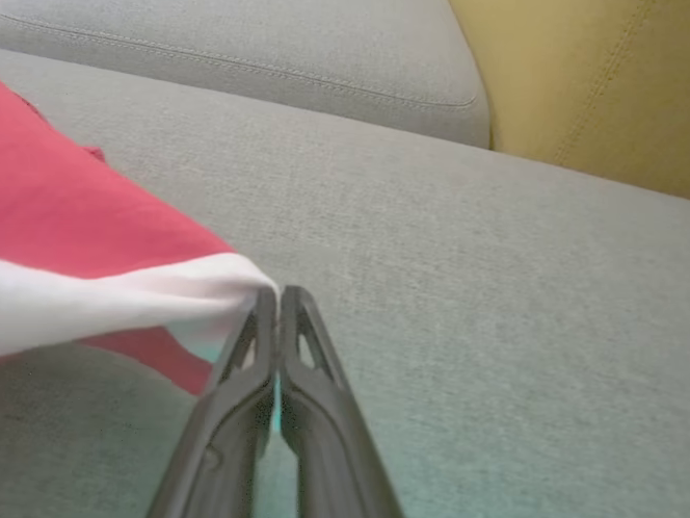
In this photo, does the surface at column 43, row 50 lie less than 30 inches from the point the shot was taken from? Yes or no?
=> yes
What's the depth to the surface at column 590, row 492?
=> 6 inches from the camera.
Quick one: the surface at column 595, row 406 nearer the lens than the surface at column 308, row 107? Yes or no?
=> yes
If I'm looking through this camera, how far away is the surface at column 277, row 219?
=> Its depth is about 9 inches.
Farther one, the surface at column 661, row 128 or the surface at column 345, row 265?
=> the surface at column 661, row 128
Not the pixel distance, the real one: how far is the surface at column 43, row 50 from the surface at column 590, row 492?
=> Roughly 22 inches in a straight line.
